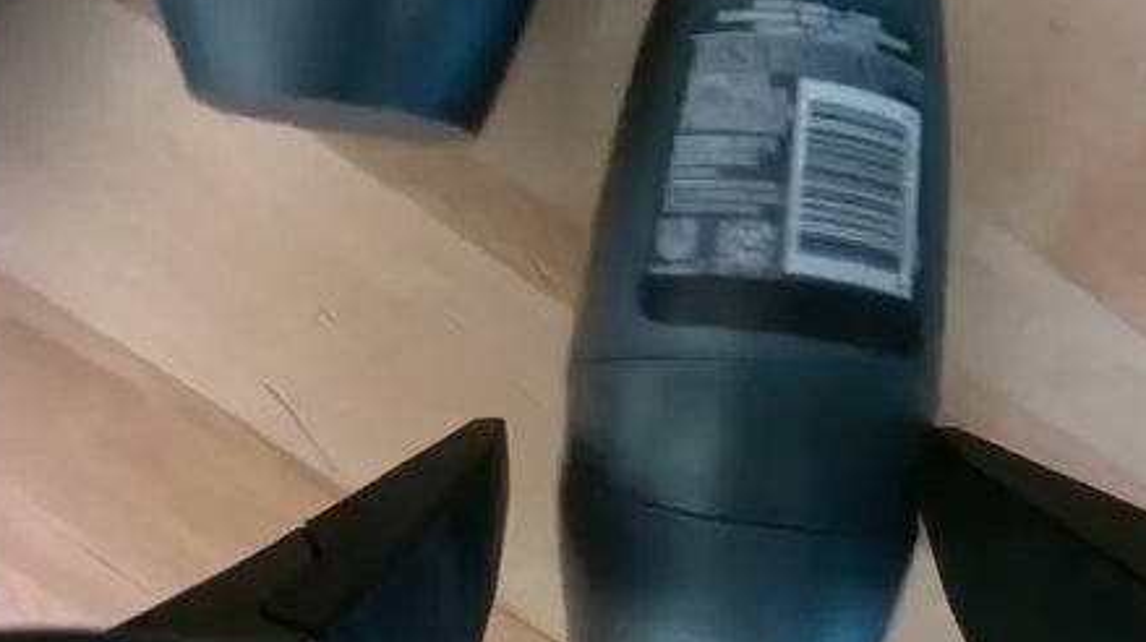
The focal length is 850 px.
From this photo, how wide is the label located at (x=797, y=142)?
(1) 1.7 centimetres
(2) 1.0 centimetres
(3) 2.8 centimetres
3
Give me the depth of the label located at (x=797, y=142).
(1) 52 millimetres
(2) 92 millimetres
2
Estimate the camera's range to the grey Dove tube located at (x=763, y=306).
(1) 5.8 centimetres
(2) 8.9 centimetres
2
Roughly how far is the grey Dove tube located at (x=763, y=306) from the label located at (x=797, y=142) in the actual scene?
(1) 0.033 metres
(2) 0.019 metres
2
